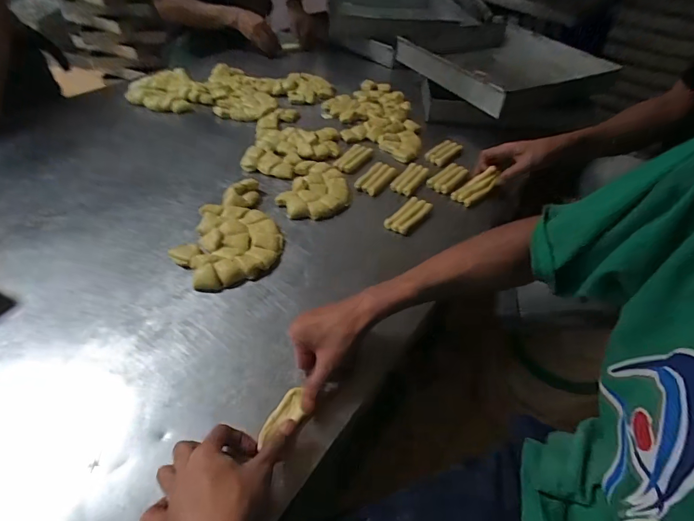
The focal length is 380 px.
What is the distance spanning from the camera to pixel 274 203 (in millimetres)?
673

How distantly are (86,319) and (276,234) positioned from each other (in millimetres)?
278

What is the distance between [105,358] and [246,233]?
0.831 feet

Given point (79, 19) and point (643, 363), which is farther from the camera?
point (79, 19)

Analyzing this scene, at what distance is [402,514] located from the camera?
0.38 metres

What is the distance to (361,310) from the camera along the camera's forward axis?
426 mm

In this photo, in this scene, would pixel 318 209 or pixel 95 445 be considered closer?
pixel 95 445

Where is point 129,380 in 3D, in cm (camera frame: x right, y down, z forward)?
(-24.7, 13.6, 43.5)

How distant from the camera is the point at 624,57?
1625 mm

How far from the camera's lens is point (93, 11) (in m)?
1.80

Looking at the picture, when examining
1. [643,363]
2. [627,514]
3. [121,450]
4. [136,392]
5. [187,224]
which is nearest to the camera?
[627,514]

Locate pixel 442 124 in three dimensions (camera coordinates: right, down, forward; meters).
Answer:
(0.232, -0.330, 0.931)

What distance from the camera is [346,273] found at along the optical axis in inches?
23.59

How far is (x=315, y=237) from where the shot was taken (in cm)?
62.7

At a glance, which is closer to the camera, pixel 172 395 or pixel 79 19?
pixel 172 395

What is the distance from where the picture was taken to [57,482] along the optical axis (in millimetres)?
363

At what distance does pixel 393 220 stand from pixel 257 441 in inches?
15.78

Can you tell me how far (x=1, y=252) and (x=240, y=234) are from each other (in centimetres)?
34.2

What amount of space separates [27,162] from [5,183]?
0.213 ft

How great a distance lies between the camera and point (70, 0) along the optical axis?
1809 millimetres

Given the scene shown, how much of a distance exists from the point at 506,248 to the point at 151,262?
484mm

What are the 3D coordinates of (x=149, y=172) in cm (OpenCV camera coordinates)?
(-36.9, -16.3, 71.6)

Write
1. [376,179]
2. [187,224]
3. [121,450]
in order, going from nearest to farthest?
[121,450] → [187,224] → [376,179]
